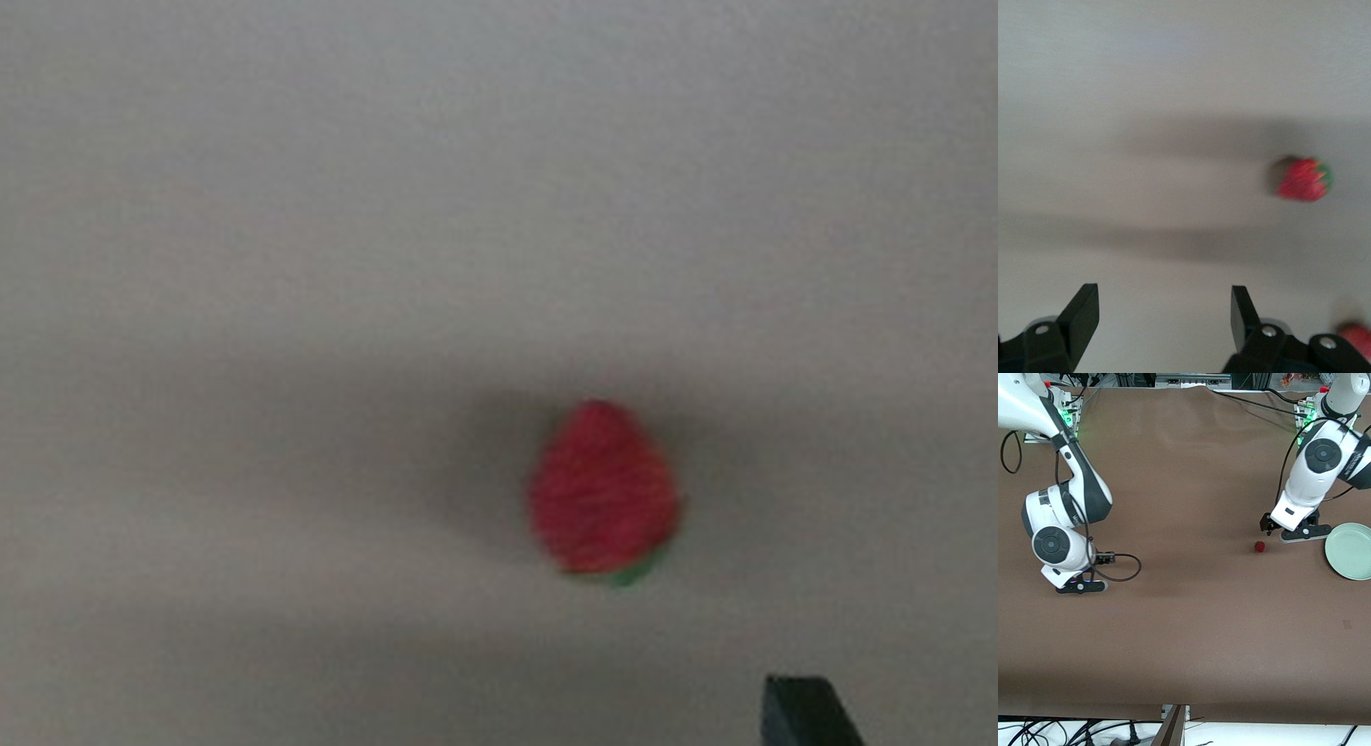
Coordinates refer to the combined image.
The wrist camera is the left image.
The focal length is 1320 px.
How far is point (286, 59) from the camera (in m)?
0.289
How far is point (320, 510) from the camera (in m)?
0.296
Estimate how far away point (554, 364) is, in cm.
29.1
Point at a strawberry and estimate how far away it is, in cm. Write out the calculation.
Position in the image: (609, 486)
Endpoints: (548, 442), (661, 555)
Span in pixels = sqrt((661 - 548)^2 + (555 - 442)^2) = 160 px
Real span ≈ 3.2 cm
Distance from the camera = focal length * real span / span in pixels = 1320 * 3.2 / 160 = 26.4 cm
